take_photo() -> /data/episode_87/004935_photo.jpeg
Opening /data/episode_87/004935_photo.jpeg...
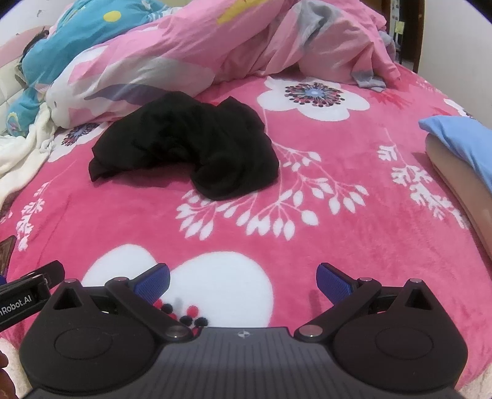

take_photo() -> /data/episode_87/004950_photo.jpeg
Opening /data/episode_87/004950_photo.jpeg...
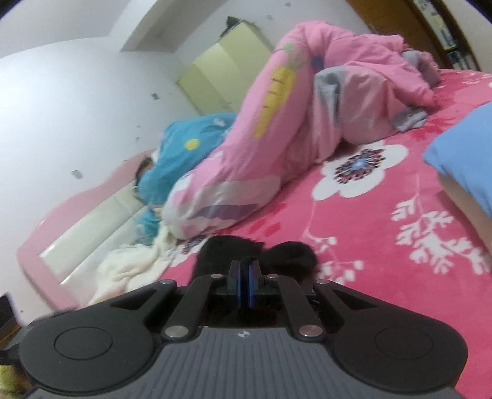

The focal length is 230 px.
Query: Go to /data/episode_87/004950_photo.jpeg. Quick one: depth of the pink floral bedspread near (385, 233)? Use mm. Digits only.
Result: 248
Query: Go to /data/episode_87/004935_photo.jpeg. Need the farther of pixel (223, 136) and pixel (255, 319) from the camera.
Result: pixel (223, 136)
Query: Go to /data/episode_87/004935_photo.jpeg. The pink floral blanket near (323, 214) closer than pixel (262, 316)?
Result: no
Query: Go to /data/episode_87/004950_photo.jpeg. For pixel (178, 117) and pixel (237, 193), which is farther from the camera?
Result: pixel (178, 117)
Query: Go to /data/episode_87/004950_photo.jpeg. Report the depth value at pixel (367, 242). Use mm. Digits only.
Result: 260
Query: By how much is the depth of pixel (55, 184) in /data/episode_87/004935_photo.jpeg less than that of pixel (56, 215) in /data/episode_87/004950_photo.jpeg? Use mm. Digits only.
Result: 686
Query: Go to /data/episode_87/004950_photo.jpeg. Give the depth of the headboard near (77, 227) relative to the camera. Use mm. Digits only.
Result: 1074
